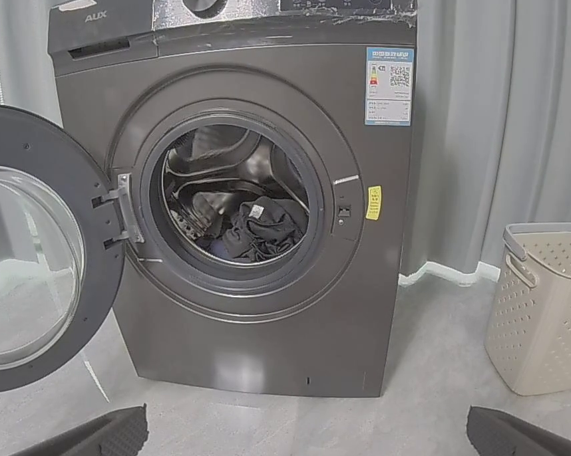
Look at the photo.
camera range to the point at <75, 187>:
50 centimeters
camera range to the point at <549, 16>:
78 centimeters
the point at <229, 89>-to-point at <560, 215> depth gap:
54 centimeters
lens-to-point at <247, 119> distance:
51 centimeters
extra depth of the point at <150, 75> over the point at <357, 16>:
8 centimeters
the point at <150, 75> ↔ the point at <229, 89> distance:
13 centimeters
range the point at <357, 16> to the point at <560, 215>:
112 centimeters
